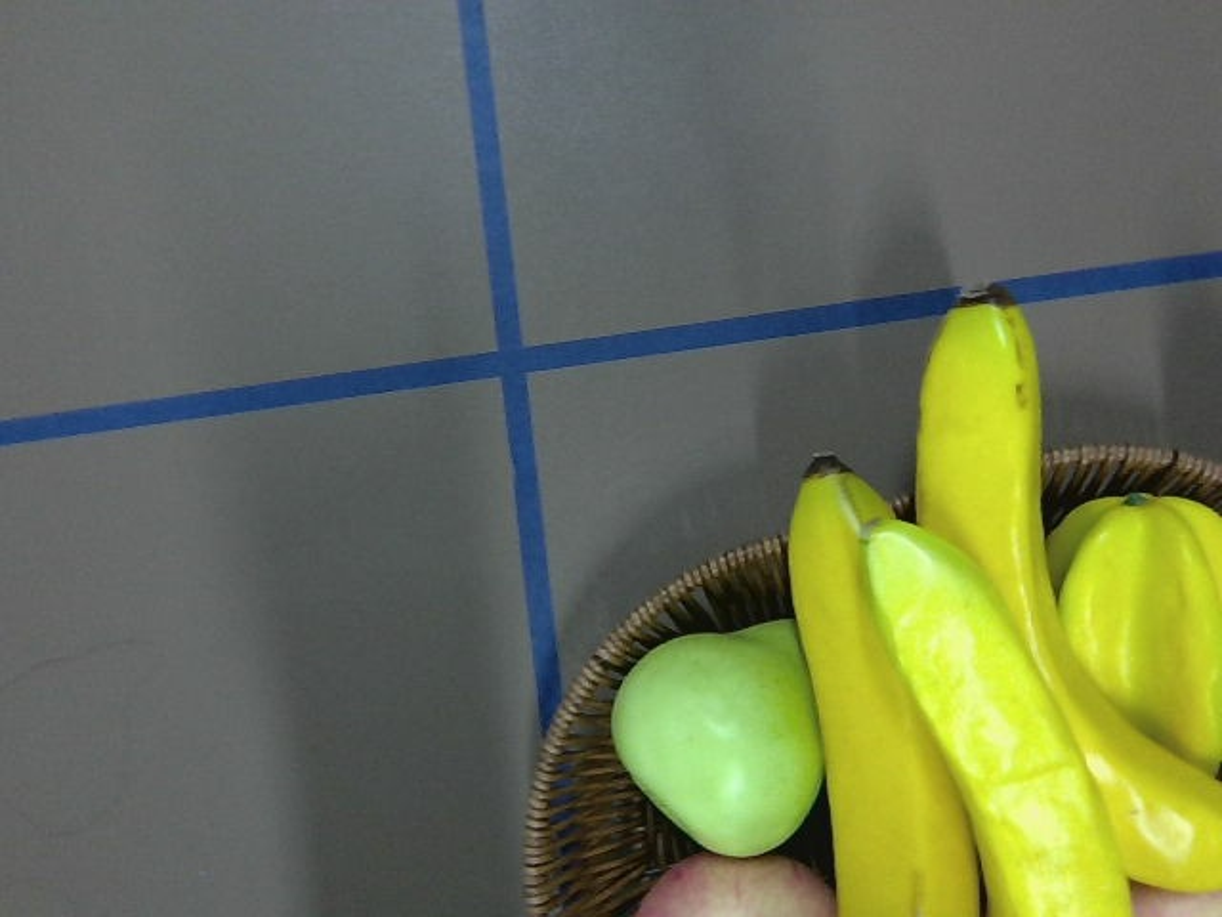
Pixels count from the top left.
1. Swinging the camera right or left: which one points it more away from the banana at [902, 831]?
left
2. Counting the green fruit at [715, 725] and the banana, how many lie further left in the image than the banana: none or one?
one
